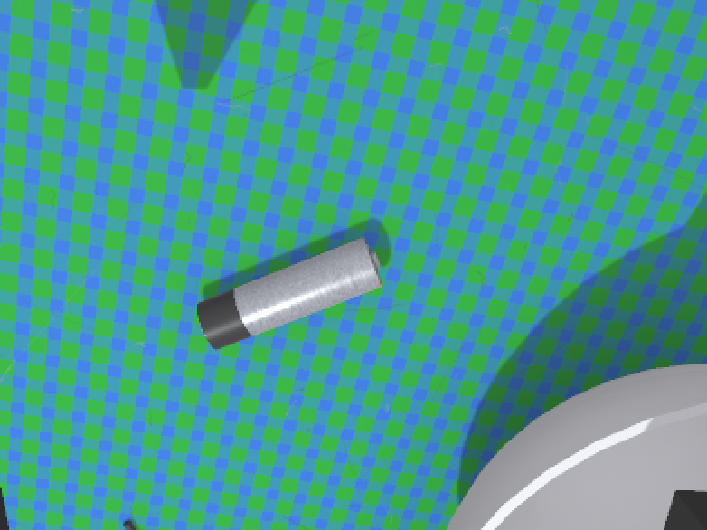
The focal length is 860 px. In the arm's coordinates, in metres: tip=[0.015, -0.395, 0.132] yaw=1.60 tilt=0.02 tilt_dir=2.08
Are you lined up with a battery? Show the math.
Battery: at (290, 293)
Spot straight below the gripper: (305, 262)
Offset right in the image ~ -0.004 m
Offset up in the image ~ -0.006 m
Image right, in the arm's axes = (cos(yaw), sin(yaw)) = (cos(1.60), sin(1.60)) = (-0.029, 1.000)
Image up, in the arm's axes = (-sin(yaw), cos(yaw)) = (-1.000, -0.029)
Move = offset right * image right + offset up * image up = -0.004 * (-0.029, 1.000) + (-0.006) * (-1.000, -0.029) = (0.006, -0.004) m
Goal = tip + move = (0.015, -0.395) + (0.006, -0.004) = (0.021, -0.399) m
Distance to move = sqrt(0.006**2 + (-0.004)**2) = 0.007 m
Lined up (within 0.02 m)? 0.007 < 0.02, so yes
